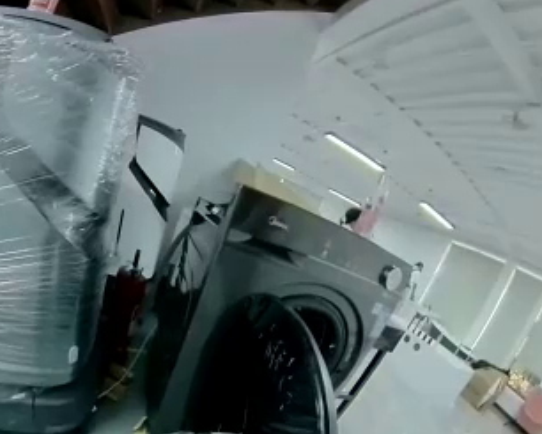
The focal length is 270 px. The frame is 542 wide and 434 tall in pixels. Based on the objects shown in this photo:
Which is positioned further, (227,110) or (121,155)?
(227,110)

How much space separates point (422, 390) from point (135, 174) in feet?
12.71

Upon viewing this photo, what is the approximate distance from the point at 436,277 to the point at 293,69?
5465mm

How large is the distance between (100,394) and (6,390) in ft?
1.33

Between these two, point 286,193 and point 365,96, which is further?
point 365,96

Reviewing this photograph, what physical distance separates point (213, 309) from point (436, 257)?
6486mm

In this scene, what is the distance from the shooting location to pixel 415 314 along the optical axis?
16.595 ft

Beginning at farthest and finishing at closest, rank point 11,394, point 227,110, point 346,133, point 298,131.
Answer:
point 298,131
point 346,133
point 227,110
point 11,394

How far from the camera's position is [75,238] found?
459 millimetres

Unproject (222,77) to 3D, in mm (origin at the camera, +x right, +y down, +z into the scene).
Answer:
(-288, -978, 1858)

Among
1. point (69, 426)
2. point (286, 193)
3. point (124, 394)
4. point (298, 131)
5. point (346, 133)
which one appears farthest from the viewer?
point (298, 131)

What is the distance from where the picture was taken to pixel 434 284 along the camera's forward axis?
564.8 centimetres

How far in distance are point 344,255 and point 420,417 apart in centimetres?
298.3

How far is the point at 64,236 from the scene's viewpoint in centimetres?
43.7

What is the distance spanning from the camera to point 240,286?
1.936ft

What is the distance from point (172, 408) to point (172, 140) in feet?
3.99

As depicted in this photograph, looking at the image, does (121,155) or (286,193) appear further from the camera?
(286,193)

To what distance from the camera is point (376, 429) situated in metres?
1.85

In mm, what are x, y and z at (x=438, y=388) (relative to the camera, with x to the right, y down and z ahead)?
(2217, 1895, 2777)

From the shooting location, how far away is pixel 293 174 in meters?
5.90

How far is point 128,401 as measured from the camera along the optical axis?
0.72 m

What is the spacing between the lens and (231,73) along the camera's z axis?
1883 millimetres

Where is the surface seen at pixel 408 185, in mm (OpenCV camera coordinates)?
(2526, -668, 5136)
